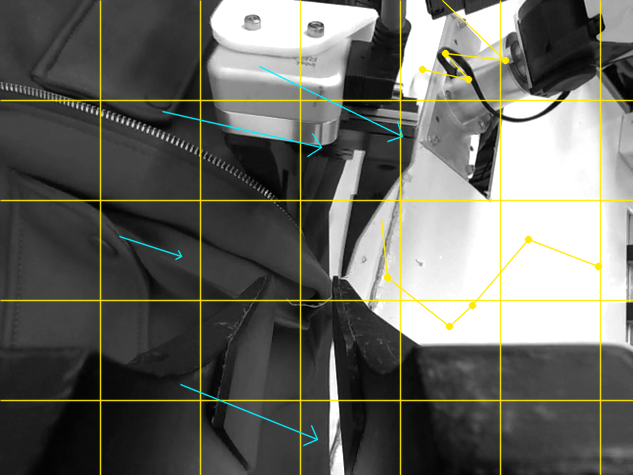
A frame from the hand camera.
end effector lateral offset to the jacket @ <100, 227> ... 104 millimetres to the left
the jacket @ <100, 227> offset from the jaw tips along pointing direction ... 49 millimetres
